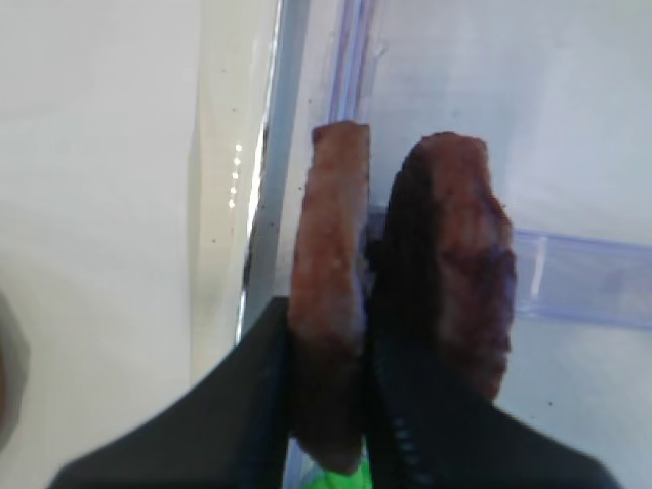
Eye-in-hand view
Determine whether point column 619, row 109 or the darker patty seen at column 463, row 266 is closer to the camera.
Going with the darker patty seen at column 463, row 266.
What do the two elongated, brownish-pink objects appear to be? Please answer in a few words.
Meat patties seen edge-on
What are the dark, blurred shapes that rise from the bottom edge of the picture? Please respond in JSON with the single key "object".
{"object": "gripper fingers"}
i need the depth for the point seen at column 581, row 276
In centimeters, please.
Looks like 20.1 cm.
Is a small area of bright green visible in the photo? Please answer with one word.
Yes
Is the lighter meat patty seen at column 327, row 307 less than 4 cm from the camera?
nope
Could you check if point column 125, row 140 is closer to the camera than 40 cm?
yep
